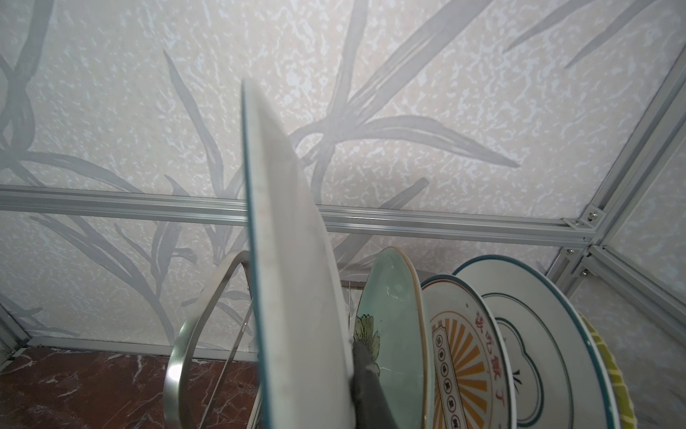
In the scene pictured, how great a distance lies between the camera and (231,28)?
302 mm

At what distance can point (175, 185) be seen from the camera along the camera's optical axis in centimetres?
41.1

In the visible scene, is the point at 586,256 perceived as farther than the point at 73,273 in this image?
No

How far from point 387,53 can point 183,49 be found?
267 millimetres

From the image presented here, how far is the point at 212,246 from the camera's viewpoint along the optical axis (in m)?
0.471

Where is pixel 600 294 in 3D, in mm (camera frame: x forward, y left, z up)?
(385, -426, -118)

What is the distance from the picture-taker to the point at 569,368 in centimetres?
16.3

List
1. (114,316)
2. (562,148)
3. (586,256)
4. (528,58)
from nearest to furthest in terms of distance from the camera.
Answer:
(528,58) < (562,148) < (586,256) < (114,316)

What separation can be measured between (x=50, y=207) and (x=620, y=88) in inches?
34.46

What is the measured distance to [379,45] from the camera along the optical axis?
0.303 m

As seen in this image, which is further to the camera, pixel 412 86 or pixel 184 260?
pixel 184 260

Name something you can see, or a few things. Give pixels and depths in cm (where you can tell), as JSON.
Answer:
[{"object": "yellow plate", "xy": [620, 390]}, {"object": "cloud-outline plate", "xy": [538, 353], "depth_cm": 18.9}, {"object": "aluminium rail", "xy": [111, 204], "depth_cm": 39.9}, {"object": "held plate", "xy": [293, 278]}, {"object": "pale green plate", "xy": [393, 326]}]

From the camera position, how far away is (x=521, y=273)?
20.3 centimetres

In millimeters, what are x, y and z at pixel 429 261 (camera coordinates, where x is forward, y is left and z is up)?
(464, -182, -81)

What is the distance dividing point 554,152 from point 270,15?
429 millimetres

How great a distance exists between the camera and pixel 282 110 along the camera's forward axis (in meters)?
0.346

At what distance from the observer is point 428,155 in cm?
36.6

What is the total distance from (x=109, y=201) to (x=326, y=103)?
0.383m
